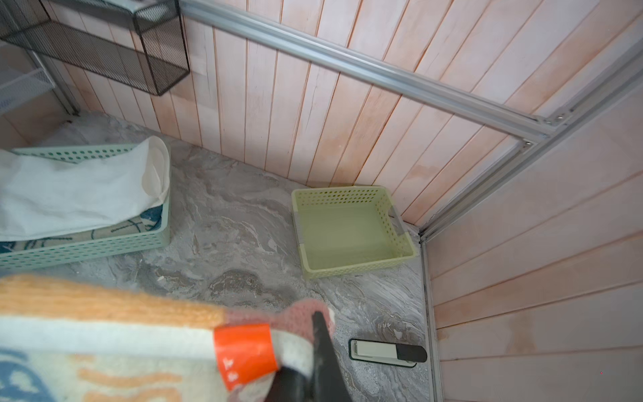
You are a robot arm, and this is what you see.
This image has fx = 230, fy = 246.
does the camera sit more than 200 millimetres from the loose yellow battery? loose yellow battery not visible
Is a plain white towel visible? yes
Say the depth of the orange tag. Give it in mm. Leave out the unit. 64
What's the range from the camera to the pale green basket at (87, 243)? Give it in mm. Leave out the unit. 436
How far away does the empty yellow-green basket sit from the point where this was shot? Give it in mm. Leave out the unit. 642
